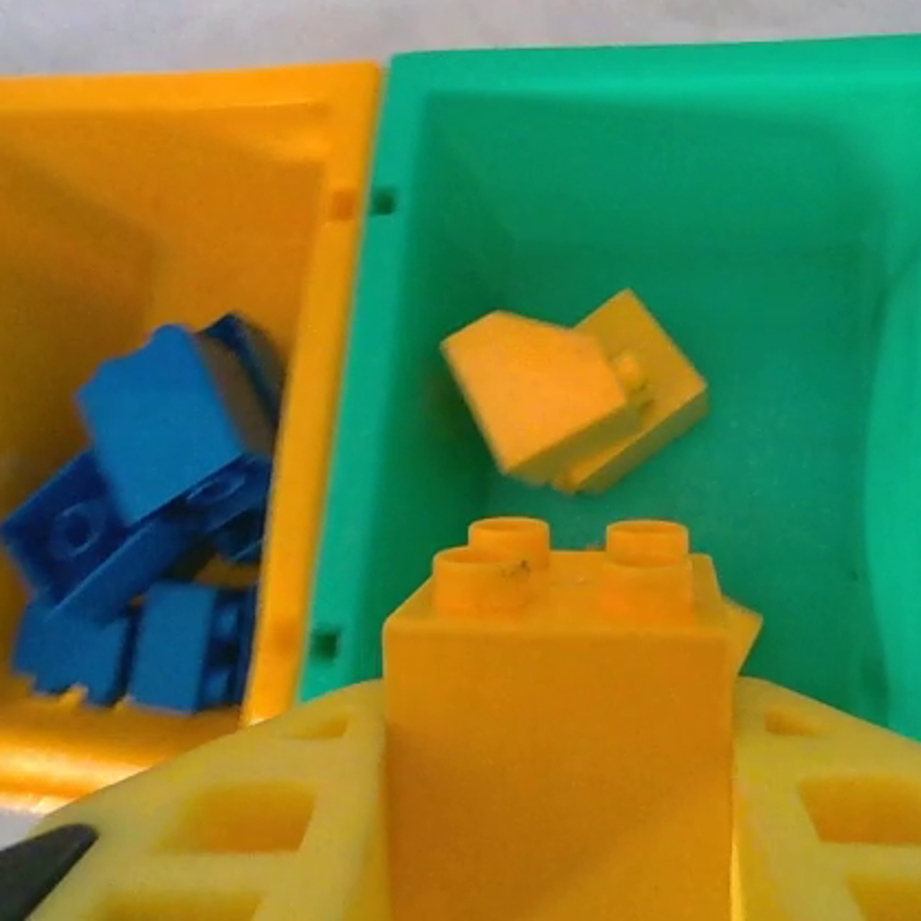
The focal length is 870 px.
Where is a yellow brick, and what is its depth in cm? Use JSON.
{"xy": [673, 396], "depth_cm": 20.2}
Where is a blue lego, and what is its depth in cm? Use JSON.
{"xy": [62, 653], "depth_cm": 22.1}
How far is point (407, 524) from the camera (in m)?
0.181
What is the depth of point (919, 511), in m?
0.156
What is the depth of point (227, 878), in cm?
5.8
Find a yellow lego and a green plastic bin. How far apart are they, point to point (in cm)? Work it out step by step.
Yellow lego: pixel (526, 820), depth ≈ 7.4 cm
Green plastic bin: pixel (790, 194), depth ≈ 20.3 cm
Offset in the image plane ≈ 10.4 cm
Depth offset = 20.3 − 7.4 = 12.9 cm
Total distance = √(offset in the image plane² + depth offset²) = √(10.4² + 12.9²) = 16.6 cm
